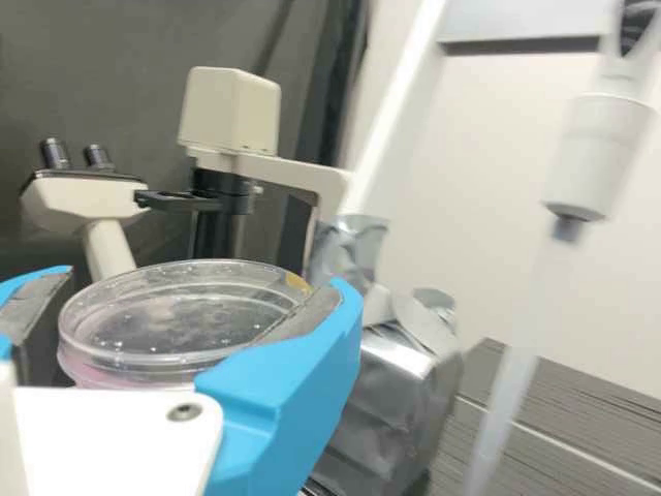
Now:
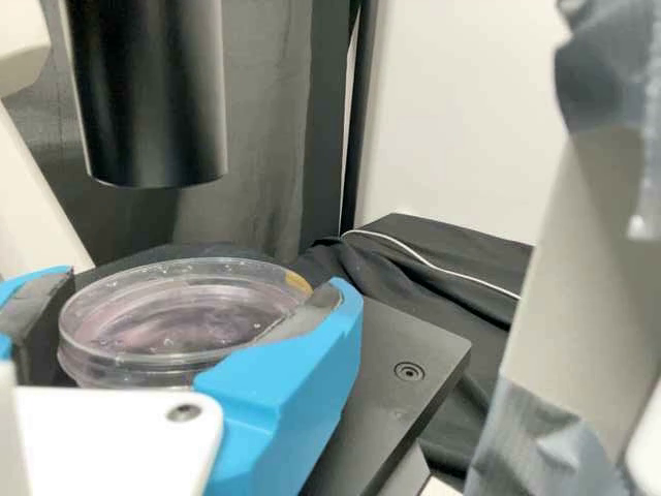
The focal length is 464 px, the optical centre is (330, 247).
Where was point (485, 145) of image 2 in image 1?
[404, 272]
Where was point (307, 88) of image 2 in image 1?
[281, 219]
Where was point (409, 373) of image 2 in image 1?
hidden
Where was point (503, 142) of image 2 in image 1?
[415, 271]
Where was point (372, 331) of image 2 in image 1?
hidden
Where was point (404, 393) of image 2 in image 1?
hidden
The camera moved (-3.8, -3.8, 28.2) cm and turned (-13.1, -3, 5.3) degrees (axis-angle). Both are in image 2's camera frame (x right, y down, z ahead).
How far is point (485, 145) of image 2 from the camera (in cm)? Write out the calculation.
Same point in image 1: (404, 272)
Lens distortion: small
Corrected for the turn = (404, 272) rotated by (13.1, 3, -5.3) degrees = (428, 157)
Parallax in x = 428 - 485 = -57 px
Pixels from centre = 428 - 330 = 98 px
Depth = (focal length * move right - pixels from centre * move ahead) / parallax = (464 * (-3.8) - 98 * 28.2) / (-57) = (-1763.2 - 2763.6) / (-57) = -4526.8 / (-57) = 79.4 cm
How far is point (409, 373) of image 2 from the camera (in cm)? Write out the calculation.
Same point in image 1: hidden, so can't triangulate
Estimated depth ≈ 17.9 cm
